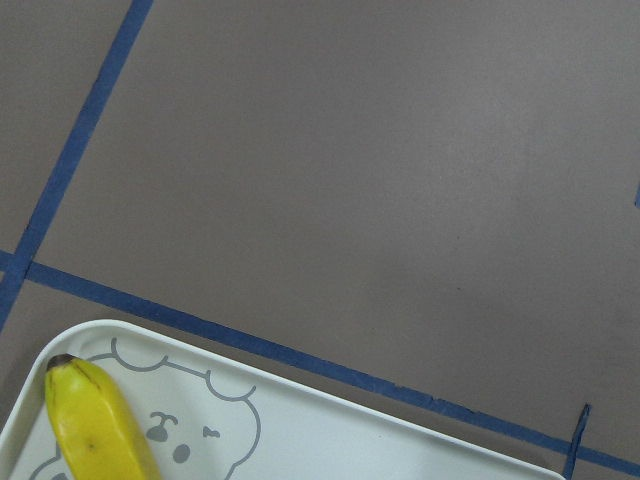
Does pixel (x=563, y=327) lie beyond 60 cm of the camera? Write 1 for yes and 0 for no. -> 0
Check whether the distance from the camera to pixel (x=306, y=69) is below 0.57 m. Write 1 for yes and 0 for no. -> 1
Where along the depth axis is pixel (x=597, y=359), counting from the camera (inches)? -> 14.5 in.
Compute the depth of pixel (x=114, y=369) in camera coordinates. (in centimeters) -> 25.5 cm.
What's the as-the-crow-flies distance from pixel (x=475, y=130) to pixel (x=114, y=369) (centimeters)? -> 28.5 cm.
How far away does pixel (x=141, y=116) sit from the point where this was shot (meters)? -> 0.266 m.
